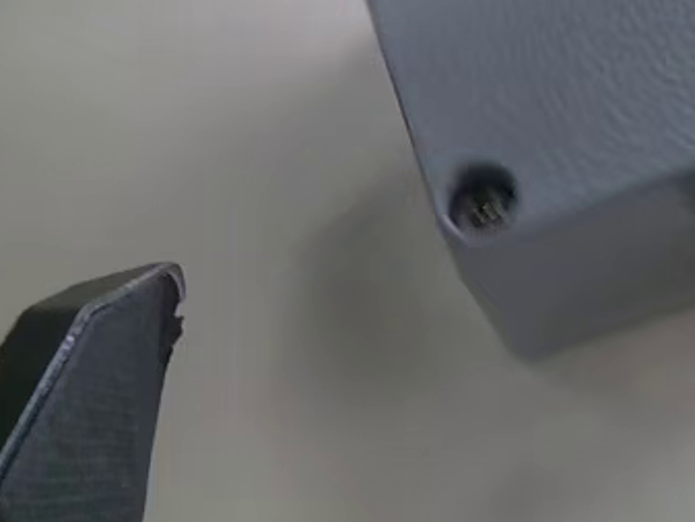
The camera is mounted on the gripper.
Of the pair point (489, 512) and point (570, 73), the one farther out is point (489, 512).
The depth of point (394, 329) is 132 millimeters.
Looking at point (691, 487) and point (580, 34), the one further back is point (691, 487).
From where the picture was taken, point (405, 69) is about 86 millimeters away.
